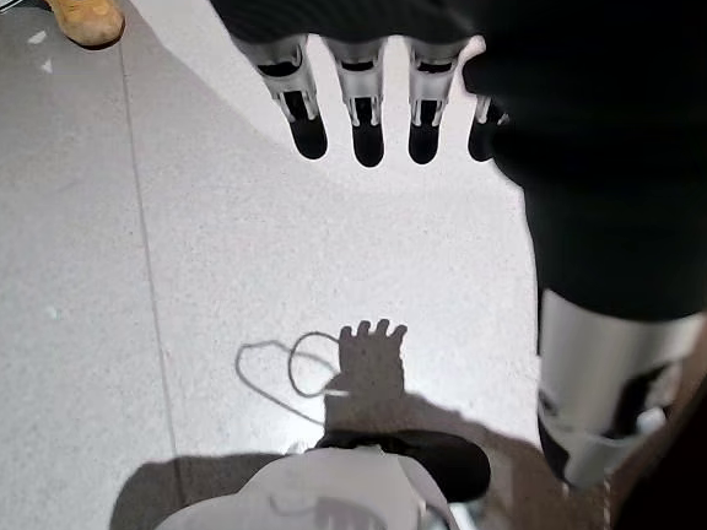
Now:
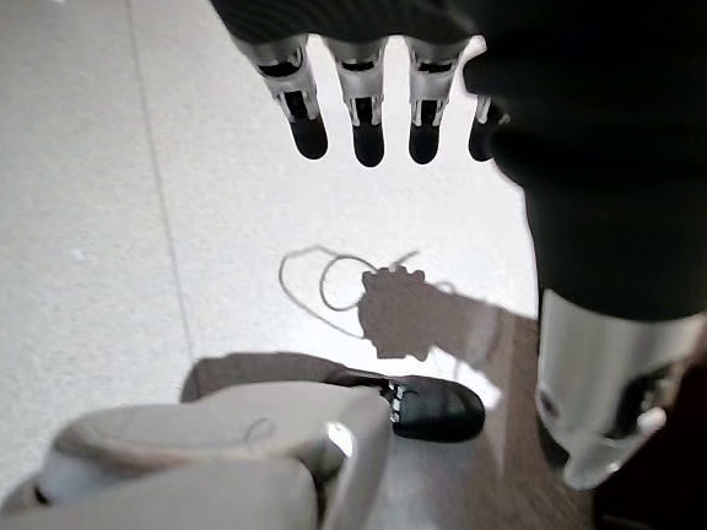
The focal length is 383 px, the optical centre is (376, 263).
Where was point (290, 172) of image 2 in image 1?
[280, 226]
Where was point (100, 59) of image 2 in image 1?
[92, 123]
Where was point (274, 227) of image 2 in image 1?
[263, 279]
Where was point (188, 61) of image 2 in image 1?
[181, 126]
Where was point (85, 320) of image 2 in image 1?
[53, 384]
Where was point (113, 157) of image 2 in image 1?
[99, 214]
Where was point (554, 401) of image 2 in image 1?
on the gripper
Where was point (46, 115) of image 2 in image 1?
[31, 174]
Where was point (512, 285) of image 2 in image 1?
[503, 331]
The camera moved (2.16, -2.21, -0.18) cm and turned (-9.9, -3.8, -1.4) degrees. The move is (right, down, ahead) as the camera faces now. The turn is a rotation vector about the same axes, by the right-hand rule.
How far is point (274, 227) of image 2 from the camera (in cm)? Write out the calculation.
Match in image 1: (263, 279)
Lens distortion: small
Without the rotation = (263, 279) rotated by (9.9, 3.8, 1.4) degrees = (290, 210)
Disparity in y = 210 - 227 = -17 px
Pixels from centre = 210 - 263 = -53 px
Depth = (focal length * move down - pixels from centre * move ahead) / disparity = (383 * (-2.21) - (-53) * (-0.18)) / (-17) = (-846.43 - 9.54) / (-17) = -855.97 / (-17) = 50.4 cm
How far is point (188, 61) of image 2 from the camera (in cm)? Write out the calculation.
Match in image 1: (181, 126)
Lens distortion: small
Without the rotation = (181, 126) rotated by (9.9, 3.8, 1.4) degrees = (202, 47)
Disparity in x = 202 - 188 = 14 px
Pixels from centre = 202 - 376 = -174 px
Depth = (focal length * move right - pixels from centre * move ahead) / disparity = (383 * 2.16 - (-174) * (-0.18)) / 14 = (827.28 - 31.32) / 14 = 795.96 / 14 = 56.9 cm
